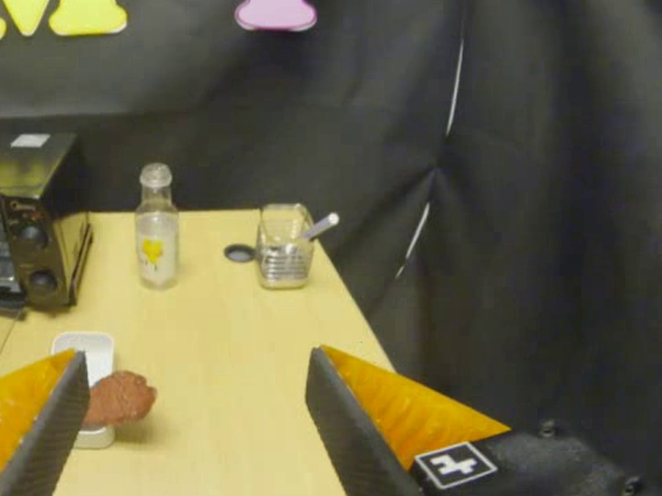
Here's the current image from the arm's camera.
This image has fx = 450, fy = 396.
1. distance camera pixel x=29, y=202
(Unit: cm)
38.8 cm
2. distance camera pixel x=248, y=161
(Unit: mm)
884 mm
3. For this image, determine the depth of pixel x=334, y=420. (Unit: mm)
122 mm
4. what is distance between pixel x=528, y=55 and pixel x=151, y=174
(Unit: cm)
74.7 cm
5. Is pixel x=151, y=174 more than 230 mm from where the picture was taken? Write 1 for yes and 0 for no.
1
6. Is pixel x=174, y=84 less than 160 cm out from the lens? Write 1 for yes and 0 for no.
1
